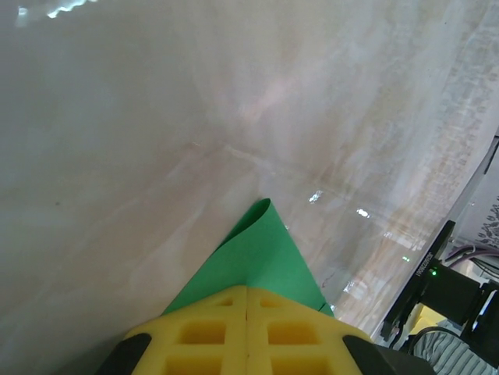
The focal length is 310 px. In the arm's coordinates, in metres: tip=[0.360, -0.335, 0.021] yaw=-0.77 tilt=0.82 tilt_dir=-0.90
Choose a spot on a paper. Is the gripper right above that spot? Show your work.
Paper: at (261, 250)
Spot straight below the gripper: (242, 298)
Gap right in the picture ≈ 0.006 m
Gap up in the picture ≈ 0.017 m
Picture right, in the arm's axes = (cos(yaw), sin(yaw)) = (cos(-0.77), sin(-0.77)) = (0.718, -0.696)
Picture up, in the arm's axes = (-sin(yaw), cos(yaw)) = (0.696, 0.718)
Move = gap right × picture right + gap up × picture up = 0.006 × (0.718, -0.696) + 0.017 × (0.696, 0.718) = (0.016, 0.008) m
Target = tip + move = (0.360, -0.335) + (0.016, 0.008) = (0.376, -0.327) m
Distance to move = √(0.016² + 0.008²) = 0.018 m
Lined up (within 0.02 m)? 0.018 < 0.02, so yes
